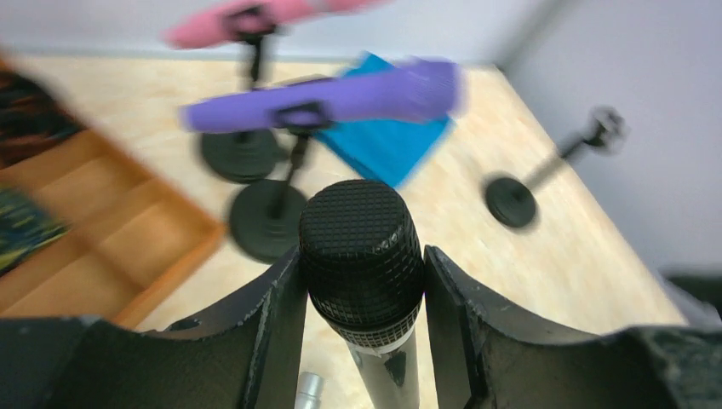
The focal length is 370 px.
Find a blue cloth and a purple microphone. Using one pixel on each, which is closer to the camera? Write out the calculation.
Blue cloth: pixel (382, 146), depth ~ 57.7 cm
Purple microphone: pixel (409, 94), depth ~ 26.5 cm
Compare the depths: 26.5 < 57.7
Closer: purple microphone
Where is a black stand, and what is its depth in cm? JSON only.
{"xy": [510, 199], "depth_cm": 64.3}
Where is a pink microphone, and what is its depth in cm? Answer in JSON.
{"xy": [203, 31], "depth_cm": 34.7}
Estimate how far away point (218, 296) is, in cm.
38.9
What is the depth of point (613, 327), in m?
0.611
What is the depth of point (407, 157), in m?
0.588
